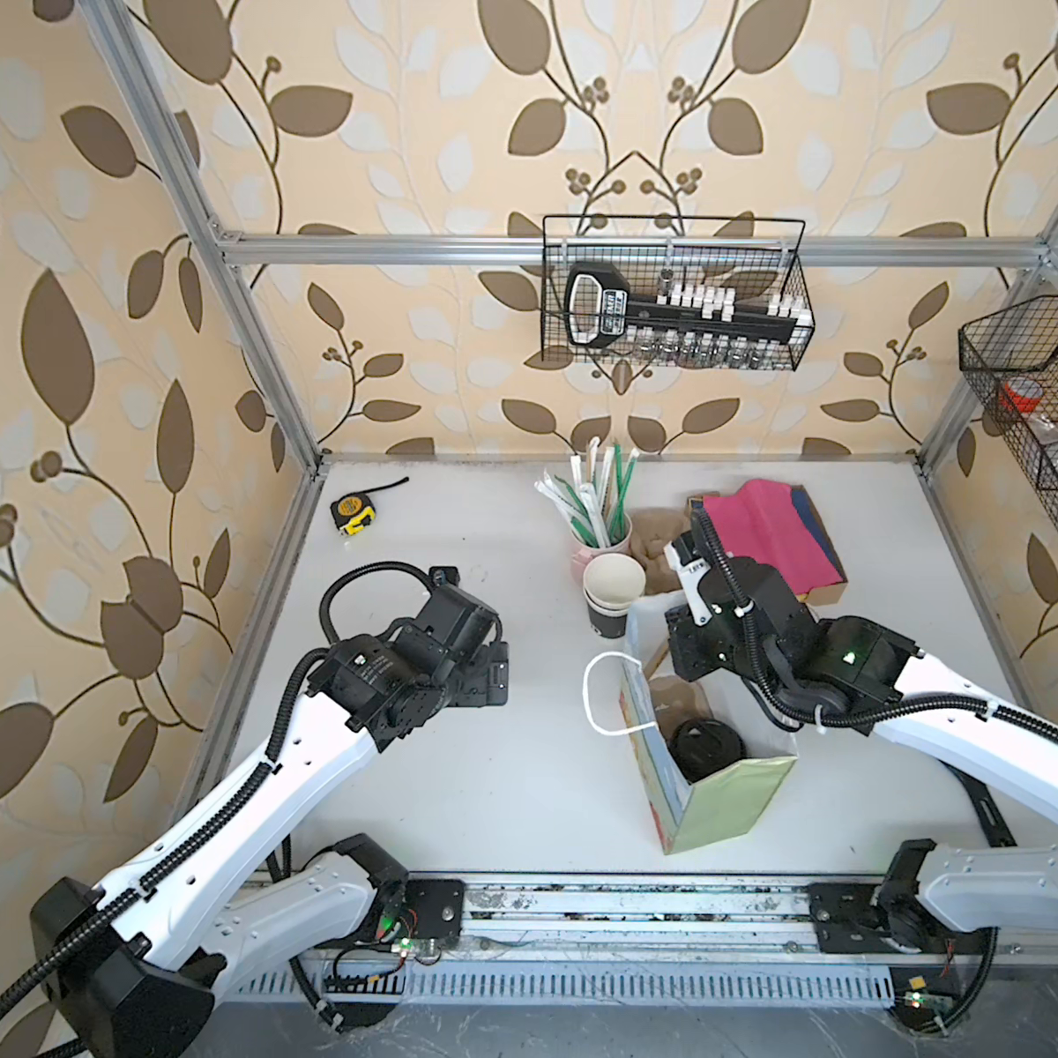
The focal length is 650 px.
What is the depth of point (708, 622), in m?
0.555
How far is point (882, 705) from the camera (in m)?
0.480
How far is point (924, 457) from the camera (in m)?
1.242
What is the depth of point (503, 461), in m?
1.226
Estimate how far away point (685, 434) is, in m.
1.226
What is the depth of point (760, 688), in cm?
54.6
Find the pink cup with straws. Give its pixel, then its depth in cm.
(598, 523), 89.1 cm
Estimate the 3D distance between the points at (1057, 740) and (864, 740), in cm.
12.5
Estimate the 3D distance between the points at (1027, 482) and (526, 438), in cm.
78.6
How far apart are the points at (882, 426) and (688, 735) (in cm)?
75.7
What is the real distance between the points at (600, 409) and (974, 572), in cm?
70.9
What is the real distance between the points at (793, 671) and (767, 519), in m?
0.527
